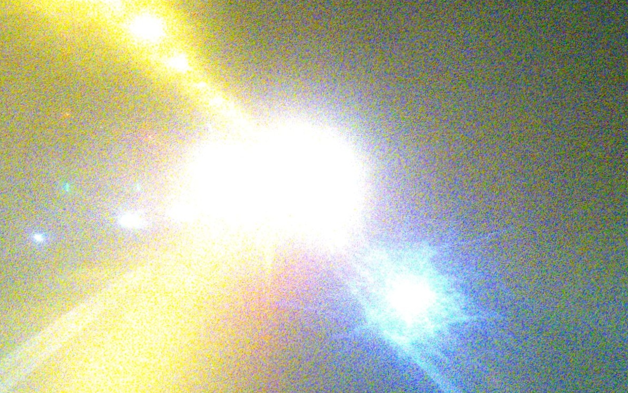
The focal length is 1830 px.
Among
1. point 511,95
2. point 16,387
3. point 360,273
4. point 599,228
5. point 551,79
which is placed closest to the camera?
point 16,387

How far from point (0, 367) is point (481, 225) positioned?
14107 mm

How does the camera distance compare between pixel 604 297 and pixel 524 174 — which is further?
pixel 524 174

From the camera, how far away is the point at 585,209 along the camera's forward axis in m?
18.8

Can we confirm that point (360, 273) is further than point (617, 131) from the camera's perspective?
Yes

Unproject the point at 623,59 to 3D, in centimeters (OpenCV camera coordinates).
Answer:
(283, -124, 1692)

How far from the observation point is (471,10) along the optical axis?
2637 centimetres

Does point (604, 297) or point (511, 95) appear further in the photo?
point (511, 95)

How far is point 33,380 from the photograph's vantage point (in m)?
14.2

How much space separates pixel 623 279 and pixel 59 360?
500 centimetres

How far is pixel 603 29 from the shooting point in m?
17.5

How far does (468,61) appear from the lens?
29.0 meters

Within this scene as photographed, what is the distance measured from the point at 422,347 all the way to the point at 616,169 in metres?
2.52

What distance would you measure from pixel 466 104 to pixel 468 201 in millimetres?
1581

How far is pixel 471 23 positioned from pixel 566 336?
1067 centimetres

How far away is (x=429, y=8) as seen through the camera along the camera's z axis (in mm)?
31889

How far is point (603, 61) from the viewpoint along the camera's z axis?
1769 cm

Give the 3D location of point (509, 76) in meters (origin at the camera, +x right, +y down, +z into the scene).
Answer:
(2.59, -1.57, 24.40)

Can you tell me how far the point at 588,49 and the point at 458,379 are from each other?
15.5 ft

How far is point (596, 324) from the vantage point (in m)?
17.0

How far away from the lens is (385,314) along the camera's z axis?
72.2 feet

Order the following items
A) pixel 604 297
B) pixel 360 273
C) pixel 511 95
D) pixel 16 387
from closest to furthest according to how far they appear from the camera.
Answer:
pixel 16 387, pixel 604 297, pixel 511 95, pixel 360 273

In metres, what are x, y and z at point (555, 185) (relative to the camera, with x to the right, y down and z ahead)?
(2.72, -0.12, 20.81)
